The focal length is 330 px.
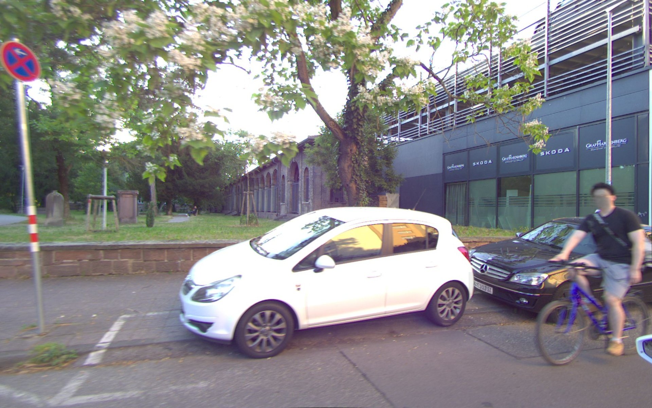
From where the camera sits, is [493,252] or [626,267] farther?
[493,252]

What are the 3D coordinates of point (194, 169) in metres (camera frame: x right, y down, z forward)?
(-16.57, -4.41, 41.32)

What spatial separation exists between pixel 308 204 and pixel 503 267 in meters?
18.6

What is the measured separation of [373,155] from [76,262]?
14145 millimetres

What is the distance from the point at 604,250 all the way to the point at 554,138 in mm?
11127

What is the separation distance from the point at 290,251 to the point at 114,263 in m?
4.53

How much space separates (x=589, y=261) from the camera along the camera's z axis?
3.69 metres

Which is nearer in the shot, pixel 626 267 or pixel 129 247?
pixel 626 267

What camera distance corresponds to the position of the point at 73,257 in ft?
20.7

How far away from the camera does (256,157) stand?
4170mm

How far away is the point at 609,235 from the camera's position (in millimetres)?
3897

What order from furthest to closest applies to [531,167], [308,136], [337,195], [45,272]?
[337,195] → [308,136] → [531,167] → [45,272]

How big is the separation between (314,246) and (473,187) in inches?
774

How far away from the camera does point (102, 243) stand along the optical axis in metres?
6.40

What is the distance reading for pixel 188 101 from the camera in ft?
10.8

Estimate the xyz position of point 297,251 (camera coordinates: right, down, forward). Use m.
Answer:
(-0.34, 0.48, 3.72)

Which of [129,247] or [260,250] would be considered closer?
[260,250]

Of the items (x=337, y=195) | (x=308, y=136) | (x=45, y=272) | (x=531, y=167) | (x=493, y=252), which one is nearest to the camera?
(x=493, y=252)

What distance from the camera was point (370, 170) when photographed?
746 inches

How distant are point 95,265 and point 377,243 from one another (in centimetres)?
556

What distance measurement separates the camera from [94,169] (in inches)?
1297

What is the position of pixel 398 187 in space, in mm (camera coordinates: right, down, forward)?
(4751, -1249, 22555)

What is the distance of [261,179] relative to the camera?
3985 centimetres
